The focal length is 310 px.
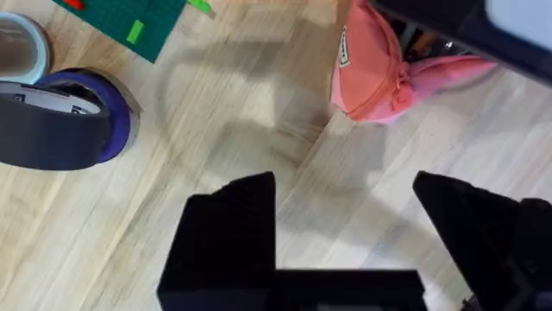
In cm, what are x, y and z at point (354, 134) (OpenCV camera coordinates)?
(9.4, -2.9, 36.9)

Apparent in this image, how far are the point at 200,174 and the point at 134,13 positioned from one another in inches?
7.44

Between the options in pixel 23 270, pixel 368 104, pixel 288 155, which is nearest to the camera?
pixel 368 104

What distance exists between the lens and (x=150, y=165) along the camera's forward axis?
0.38m

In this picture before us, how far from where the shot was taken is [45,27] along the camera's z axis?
342 mm

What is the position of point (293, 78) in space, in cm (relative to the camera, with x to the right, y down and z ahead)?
(2.3, -9.1, 35.5)

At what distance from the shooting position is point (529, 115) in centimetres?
36.6

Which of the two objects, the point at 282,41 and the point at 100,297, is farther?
the point at 100,297

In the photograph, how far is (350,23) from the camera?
31.2cm

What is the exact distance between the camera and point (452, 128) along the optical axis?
0.37 meters

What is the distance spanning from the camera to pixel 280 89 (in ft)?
1.17

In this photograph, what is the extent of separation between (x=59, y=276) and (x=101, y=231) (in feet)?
0.28

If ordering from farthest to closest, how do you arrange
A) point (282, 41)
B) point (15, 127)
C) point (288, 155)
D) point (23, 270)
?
point (23, 270) → point (288, 155) → point (282, 41) → point (15, 127)

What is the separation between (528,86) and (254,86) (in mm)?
314

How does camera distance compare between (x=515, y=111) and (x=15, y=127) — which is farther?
(x=515, y=111)

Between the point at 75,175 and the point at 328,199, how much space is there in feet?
1.00

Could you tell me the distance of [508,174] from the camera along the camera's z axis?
14.96 inches

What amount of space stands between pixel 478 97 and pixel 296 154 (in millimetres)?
219

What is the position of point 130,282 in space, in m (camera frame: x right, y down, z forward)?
(-0.185, 0.161, 0.407)

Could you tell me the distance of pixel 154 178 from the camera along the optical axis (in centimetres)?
37.8

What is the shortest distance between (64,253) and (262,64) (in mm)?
342

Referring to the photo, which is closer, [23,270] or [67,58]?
[67,58]

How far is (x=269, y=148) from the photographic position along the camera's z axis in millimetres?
372
